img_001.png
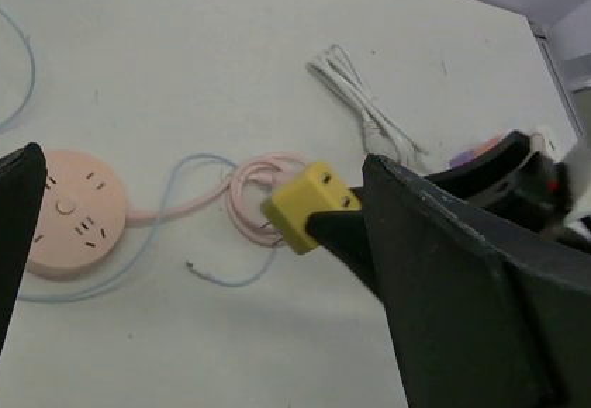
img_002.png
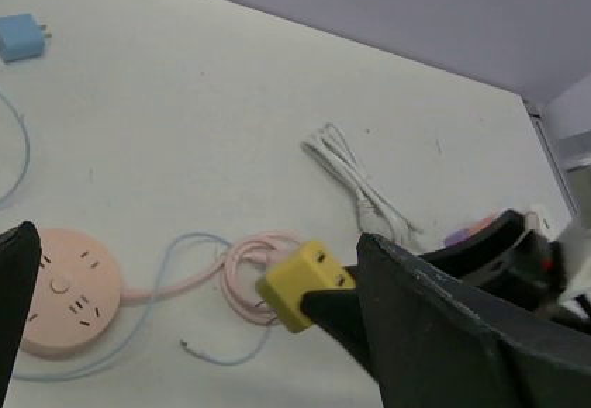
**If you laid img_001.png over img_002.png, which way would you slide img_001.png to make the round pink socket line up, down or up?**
down

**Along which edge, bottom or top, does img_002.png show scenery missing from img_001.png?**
top

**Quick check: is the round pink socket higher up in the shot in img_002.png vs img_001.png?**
no

